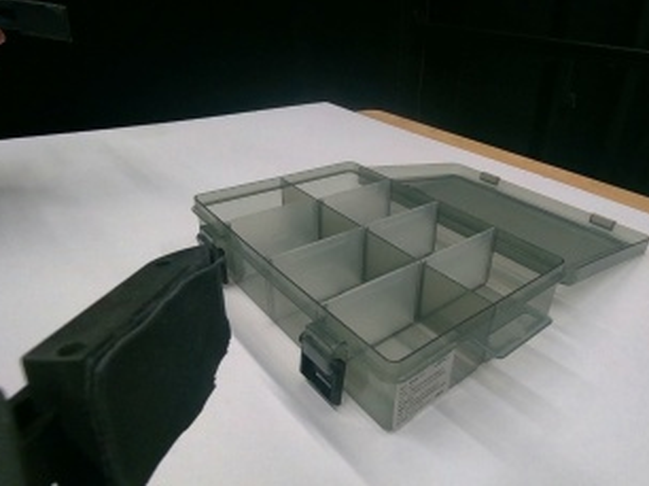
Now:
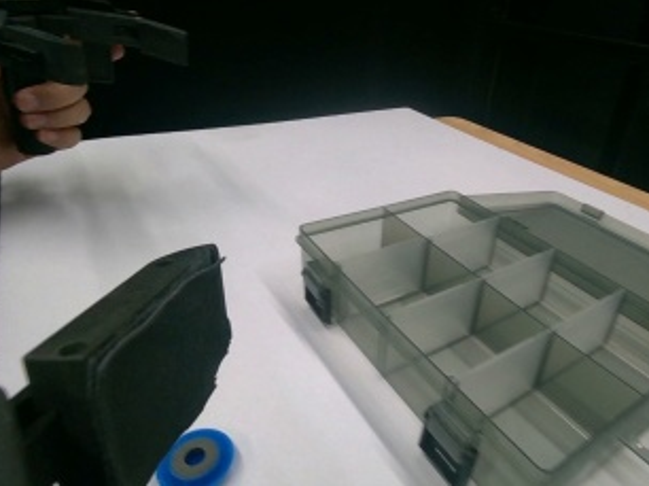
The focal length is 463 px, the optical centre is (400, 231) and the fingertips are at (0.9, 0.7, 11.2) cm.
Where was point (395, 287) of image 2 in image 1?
[290, 245]
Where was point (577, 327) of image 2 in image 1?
[452, 262]
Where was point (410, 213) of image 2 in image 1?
[309, 183]
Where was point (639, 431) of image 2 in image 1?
[489, 333]
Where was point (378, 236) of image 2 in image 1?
[278, 206]
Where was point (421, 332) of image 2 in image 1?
[309, 279]
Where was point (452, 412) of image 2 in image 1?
[321, 331]
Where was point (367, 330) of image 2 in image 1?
[256, 279]
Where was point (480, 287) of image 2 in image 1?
[364, 235]
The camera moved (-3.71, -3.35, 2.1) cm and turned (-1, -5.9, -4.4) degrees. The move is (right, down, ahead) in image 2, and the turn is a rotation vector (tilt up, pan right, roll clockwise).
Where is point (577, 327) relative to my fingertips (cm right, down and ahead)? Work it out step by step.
In image 1: (452, 262)
Lens distortion: small
With the camera's turn undone = (452, 262) rotated by (1, 5.9, 4.4) degrees = (499, 260)
Disparity in x = 499 - 577 = -78 px
Pixels from centre = 499 - 400 = 99 px
Depth = (focal length · move right - pixels from centre · move ahead) / disparity = (463 · (-3.71) - 99 · 2.1) / (-78) = (-1717.73 - 207.9) / (-78) = -1925.63 / (-78) = 24.7 cm
Right of the camera = (x - centre x) · depth / focal length = (577 - 400) · 24.7 / 463 = 9.4 cm
Down from the camera = (y - centre y) · depth / focal length = (327 - 231) · 24.7 / 463 = 5.1 cm
Offset = (right, down, depth) - fingertips = (9.4, 5.1, 24.7) - (0.9, 0.7, 11.2) = (8.5, 4.4, 13.5) cm
Between the fingers? no
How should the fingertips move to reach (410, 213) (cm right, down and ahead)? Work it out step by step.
In image 1: (309, 183)
Lens distortion: small
With the camera's turn undone = (309, 183) rotated by (1, 5.9, 4.4) degrees = (362, 171)
Disparity in x = 362 - 410 = -48 px
Pixels from centre = 362 - 400 = -38 px
Depth = (focal length · move right - pixels from centre · move ahead) / disparity = (463 · (-3.71) - (-38) · 2.1) / (-48) = (-1717.73 - (-79.8)) / (-48) = -1637.93 / (-48) = 34.1 cm
Right of the camera = (x - centre x) · depth / focal length = (410 - 400) · 34.1 / 463 = 0.7 cm
Down from the camera = (y - centre y) · depth / focal length = (213 - 231) · 34.1 / 463 = -1.3 cm
Offset = (right, down, depth) - fingertips = (0.7, -1.3, 34.1) - (0.9, 0.7, 11.2) = (-0.2, -2.0, 22.9) cm
Between the fingers? no
